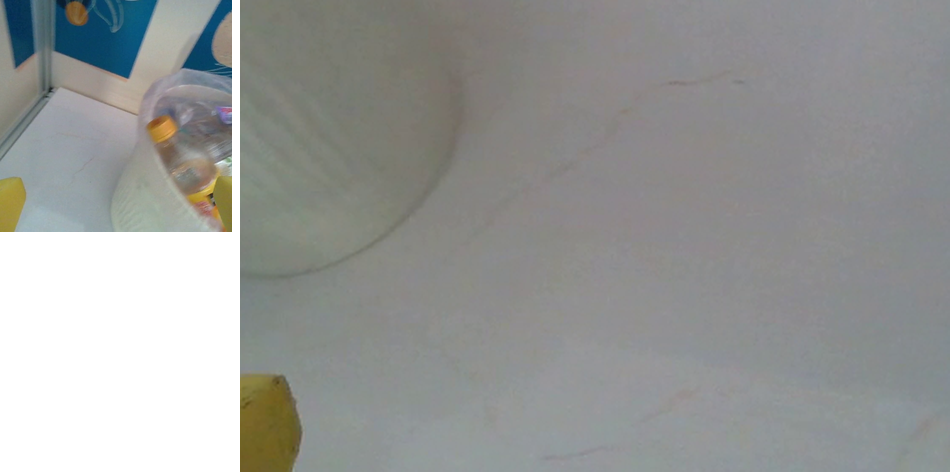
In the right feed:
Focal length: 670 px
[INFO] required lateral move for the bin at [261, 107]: Left.
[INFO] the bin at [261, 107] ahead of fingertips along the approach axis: 22.9 centimeters.
